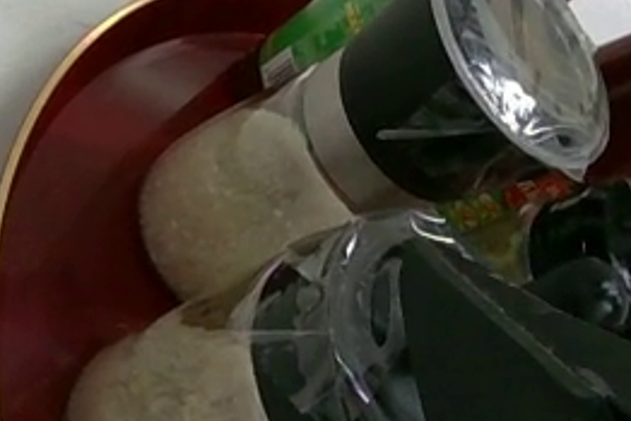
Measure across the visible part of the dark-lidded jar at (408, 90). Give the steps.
Actual span ≈ 13.3 cm
Edges: (149, 172), (584, 36)
Span in the image = √((584 − 149)² + (172 − 36)²) = 456 px
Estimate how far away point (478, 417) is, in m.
0.111
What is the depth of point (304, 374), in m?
0.181
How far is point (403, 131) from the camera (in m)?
0.219
